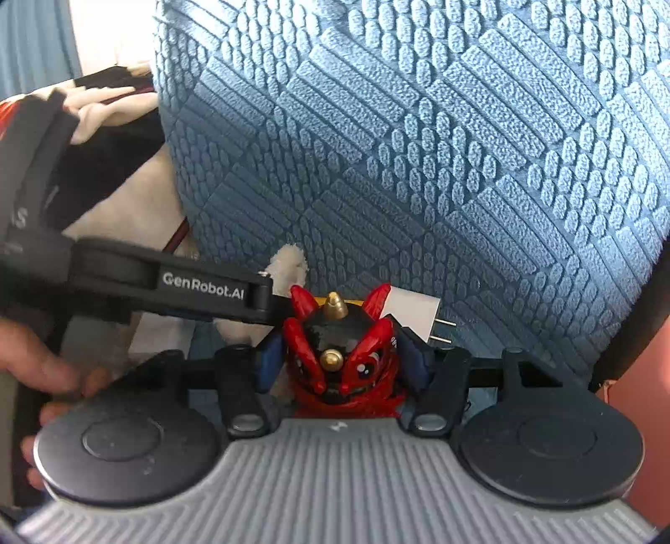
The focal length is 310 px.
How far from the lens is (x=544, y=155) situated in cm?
11.9

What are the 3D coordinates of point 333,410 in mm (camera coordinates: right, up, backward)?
(-3, -57, -111)

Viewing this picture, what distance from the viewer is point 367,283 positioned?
23.4 centimetres

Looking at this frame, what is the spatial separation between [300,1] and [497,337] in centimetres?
25.1

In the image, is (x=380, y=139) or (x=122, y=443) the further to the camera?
(x=380, y=139)

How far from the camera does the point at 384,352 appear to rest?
0.12 m

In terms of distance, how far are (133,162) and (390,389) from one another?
0.26 meters

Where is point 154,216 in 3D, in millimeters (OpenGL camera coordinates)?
(-165, 43, -235)

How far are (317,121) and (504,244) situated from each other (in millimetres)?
132

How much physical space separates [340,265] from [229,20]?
19.9cm

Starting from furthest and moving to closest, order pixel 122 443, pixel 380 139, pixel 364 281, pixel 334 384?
1. pixel 364 281
2. pixel 380 139
3. pixel 334 384
4. pixel 122 443

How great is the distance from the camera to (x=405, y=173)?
0.550ft

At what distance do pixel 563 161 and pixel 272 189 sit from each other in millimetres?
193

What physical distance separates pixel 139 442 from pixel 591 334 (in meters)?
0.23

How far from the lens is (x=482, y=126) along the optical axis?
0.422ft

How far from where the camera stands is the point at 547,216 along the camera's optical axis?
135 mm

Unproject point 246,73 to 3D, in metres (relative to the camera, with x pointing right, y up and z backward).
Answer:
(-0.063, 0.128, -0.170)

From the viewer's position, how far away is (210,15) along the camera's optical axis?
143 mm

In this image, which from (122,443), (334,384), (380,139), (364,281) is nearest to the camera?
(122,443)

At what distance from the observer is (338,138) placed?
0.572ft

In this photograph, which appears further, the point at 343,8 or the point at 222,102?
the point at 222,102

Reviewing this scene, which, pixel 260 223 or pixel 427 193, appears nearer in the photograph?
pixel 427 193

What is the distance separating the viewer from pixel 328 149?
0.18m
